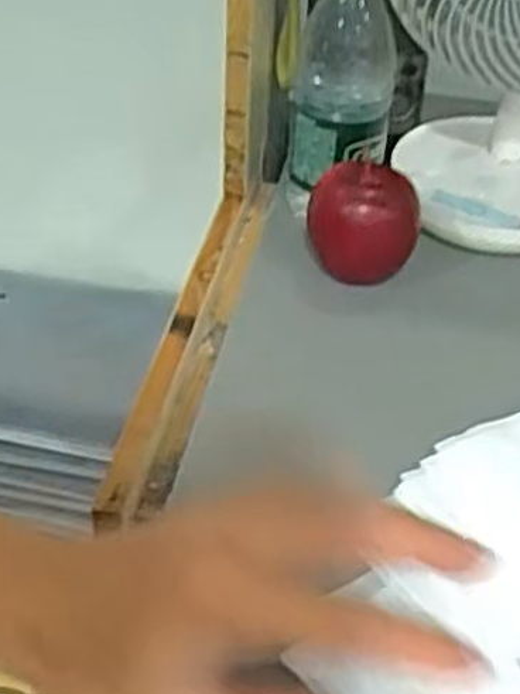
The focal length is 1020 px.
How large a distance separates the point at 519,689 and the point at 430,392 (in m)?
0.181

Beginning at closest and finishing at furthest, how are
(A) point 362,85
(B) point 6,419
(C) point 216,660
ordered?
1. (C) point 216,660
2. (A) point 362,85
3. (B) point 6,419

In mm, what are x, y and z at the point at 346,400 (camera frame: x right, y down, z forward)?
(46, 28, 547)

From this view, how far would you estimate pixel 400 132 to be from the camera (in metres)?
0.693

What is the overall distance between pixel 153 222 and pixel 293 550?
0.583 metres

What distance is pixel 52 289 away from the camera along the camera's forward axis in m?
0.799

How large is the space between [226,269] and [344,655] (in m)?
0.306

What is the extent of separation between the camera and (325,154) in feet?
1.991

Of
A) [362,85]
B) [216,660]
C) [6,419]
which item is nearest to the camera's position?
[216,660]

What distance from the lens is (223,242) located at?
630 mm

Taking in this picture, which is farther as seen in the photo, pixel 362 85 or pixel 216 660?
pixel 362 85

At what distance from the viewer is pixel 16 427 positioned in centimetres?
69.5

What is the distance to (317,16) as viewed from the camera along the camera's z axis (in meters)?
0.592

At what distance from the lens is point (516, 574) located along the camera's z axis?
43.7 cm

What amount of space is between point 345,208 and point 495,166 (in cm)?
16.1

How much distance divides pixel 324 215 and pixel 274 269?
0.221 feet

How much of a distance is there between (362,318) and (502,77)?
0.529 feet

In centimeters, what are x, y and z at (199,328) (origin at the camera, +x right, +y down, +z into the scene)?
(-3.4, -1.1, 58.1)

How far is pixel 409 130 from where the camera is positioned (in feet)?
2.289

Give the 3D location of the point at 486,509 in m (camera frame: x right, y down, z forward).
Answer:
(0.101, 0.072, 0.459)

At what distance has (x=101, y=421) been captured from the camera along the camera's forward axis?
2.287 feet

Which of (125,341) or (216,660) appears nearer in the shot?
(216,660)
